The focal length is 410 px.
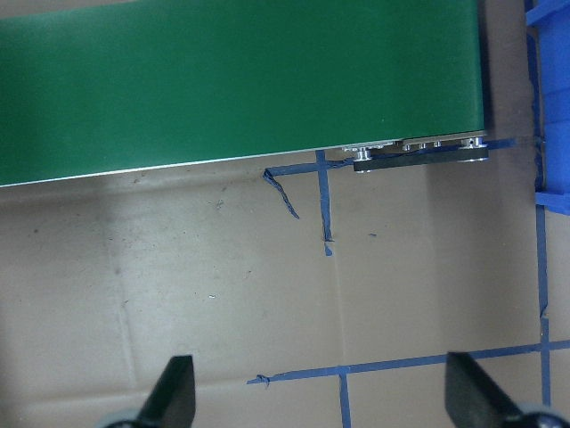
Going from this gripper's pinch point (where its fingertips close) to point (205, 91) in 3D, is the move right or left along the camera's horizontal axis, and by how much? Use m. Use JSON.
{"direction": "left", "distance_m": 0.087}

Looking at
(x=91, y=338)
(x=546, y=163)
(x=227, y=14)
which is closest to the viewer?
(x=227, y=14)

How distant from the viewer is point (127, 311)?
0.48 m

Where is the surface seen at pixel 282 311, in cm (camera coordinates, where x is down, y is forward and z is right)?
(11.3, 48.0, -0.5)

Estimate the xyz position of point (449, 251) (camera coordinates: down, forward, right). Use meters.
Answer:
(0.043, 0.470, 0.184)

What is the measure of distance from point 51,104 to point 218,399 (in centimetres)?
36.7

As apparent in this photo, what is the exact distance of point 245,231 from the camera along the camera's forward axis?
1.538ft

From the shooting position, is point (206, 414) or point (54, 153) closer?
point (54, 153)

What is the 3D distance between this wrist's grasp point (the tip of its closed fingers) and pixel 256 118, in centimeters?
27.1

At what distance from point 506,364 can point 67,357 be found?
1.698ft

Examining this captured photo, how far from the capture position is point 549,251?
46.9 centimetres

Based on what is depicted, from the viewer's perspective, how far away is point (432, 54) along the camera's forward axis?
14.85 inches

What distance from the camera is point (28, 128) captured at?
0.39 m

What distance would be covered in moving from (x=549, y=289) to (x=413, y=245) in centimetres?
16.6

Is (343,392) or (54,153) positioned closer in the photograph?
(54,153)

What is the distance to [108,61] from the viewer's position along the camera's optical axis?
1.245 feet

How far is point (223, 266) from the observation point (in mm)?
474

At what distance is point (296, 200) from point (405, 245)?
0.14 meters

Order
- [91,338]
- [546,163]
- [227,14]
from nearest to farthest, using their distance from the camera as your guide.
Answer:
[227,14], [546,163], [91,338]

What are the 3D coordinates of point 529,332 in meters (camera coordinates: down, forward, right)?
(0.137, 0.481, 0.283)

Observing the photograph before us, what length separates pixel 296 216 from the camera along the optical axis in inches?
18.37

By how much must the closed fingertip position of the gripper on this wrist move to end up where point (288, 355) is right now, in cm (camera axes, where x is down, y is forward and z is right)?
(10.8, 32.6, -1.0)

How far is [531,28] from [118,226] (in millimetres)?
499

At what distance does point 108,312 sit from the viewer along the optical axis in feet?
1.58

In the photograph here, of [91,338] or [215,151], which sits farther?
[91,338]

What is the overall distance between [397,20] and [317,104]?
10.3cm

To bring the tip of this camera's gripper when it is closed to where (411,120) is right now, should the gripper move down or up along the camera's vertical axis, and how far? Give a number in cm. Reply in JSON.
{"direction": "up", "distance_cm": 14.4}
